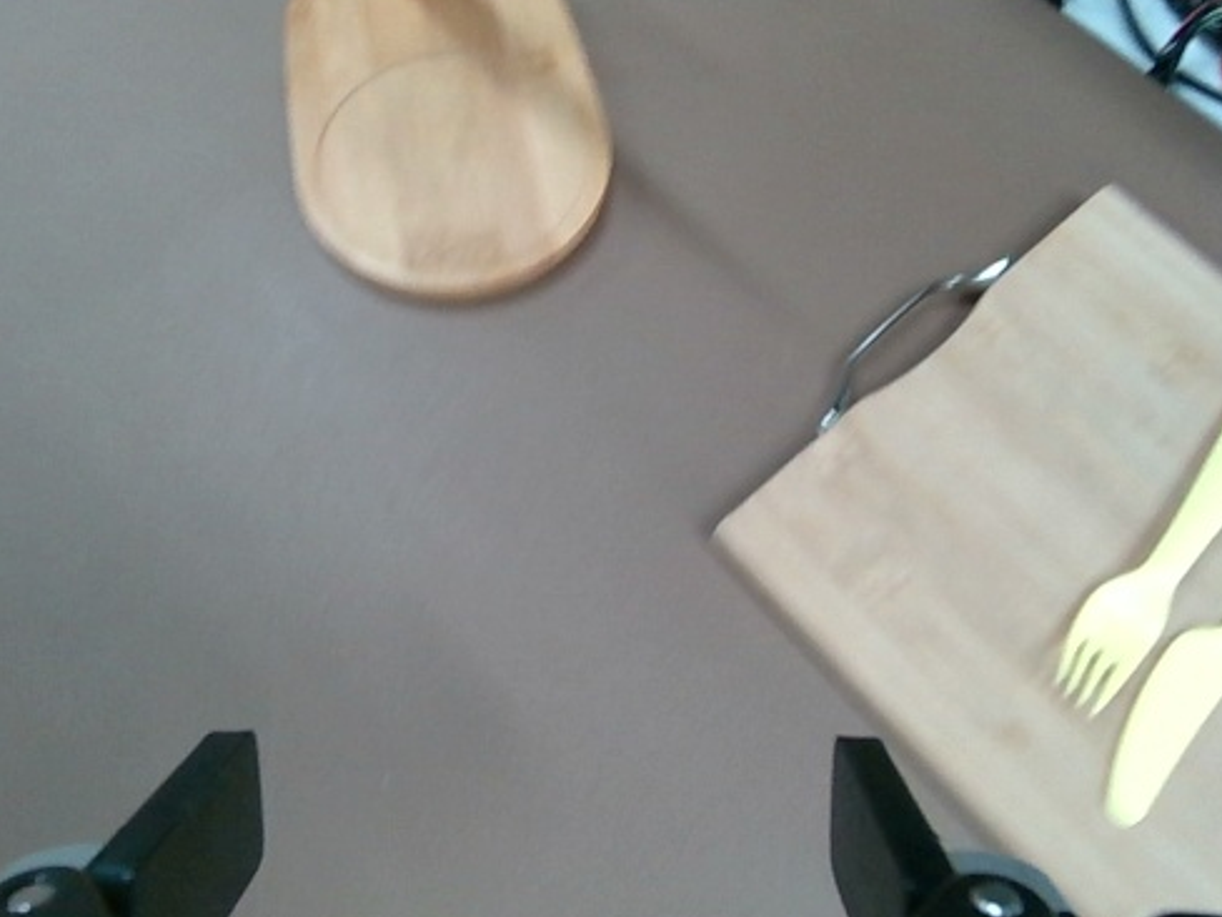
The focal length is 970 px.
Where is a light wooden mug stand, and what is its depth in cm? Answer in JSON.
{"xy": [444, 113], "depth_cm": 43.7}
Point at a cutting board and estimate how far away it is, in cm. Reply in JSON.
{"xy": [930, 544], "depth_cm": 35.5}
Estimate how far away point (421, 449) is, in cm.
38.2
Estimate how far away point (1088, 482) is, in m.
0.366
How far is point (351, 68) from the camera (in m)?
0.447
